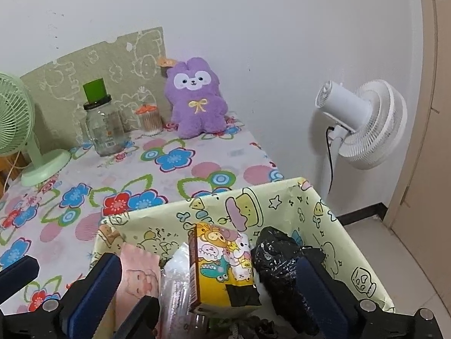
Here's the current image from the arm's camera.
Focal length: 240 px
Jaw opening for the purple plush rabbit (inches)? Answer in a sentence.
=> A grasp on the purple plush rabbit requires a jaw opening of about 4.7 inches.
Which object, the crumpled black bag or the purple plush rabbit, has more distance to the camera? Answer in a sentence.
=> Out of the crumpled black bag and the purple plush rabbit, the one further from the camera is the purple plush rabbit.
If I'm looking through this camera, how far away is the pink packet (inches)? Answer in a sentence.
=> From the lens, the pink packet is about 6.8 inches away.
